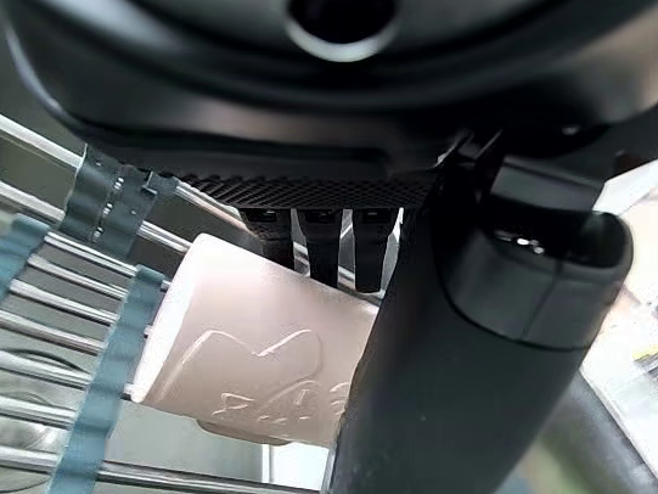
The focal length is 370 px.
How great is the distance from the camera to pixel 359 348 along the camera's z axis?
4.76 inches

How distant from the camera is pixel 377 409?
0.262 feet

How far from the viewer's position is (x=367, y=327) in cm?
12.2

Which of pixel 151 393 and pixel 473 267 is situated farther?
pixel 151 393

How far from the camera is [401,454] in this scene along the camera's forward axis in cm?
7.8

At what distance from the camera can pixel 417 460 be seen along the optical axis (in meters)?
0.077

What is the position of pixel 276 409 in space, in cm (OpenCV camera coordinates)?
(-1.6, 5.1, 11.3)

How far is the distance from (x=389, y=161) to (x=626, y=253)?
0.041 meters

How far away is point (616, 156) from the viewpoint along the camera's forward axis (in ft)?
0.179

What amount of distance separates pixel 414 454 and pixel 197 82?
0.265 ft

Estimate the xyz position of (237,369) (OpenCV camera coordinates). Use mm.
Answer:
(-27, 36, 109)

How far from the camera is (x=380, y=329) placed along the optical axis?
81mm

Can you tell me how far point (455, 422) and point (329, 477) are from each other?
0.153 ft

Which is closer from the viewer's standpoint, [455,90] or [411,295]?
[455,90]

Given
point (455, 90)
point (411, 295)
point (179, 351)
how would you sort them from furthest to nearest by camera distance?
point (179, 351) → point (411, 295) → point (455, 90)

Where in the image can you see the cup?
(253, 360)

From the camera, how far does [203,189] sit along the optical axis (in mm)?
88
